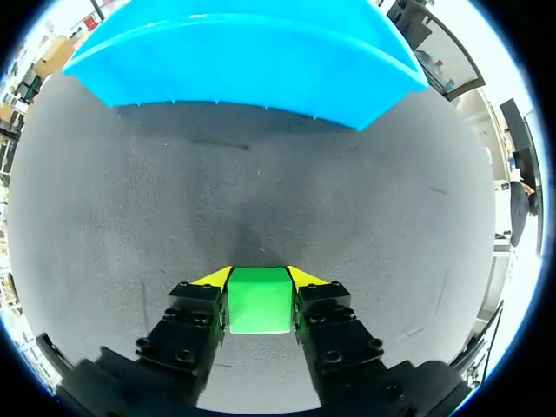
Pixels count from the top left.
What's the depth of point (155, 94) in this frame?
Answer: 9.4 cm
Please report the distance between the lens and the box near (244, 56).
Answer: 6.7 cm
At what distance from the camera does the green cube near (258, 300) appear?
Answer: 7.1 cm
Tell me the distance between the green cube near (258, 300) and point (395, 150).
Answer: 14.1 cm
